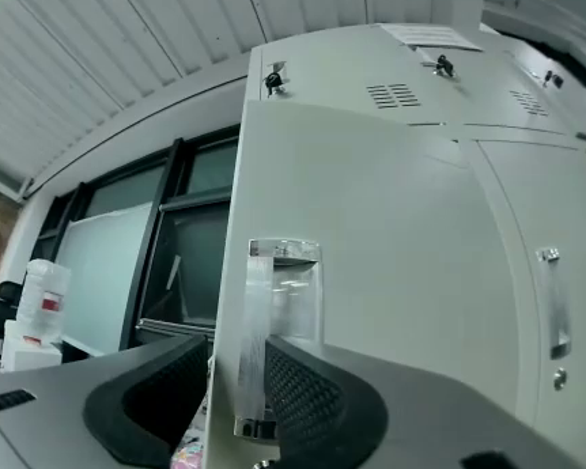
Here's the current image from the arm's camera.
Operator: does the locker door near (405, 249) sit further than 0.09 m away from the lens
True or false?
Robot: true
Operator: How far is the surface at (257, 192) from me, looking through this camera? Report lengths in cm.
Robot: 21.5 cm
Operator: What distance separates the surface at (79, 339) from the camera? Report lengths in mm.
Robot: 964 mm
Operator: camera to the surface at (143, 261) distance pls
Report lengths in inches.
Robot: 40.2 in
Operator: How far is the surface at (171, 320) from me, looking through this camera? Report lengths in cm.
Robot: 115.3 cm
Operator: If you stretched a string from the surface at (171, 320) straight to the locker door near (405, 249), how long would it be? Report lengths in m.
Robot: 1.434 m
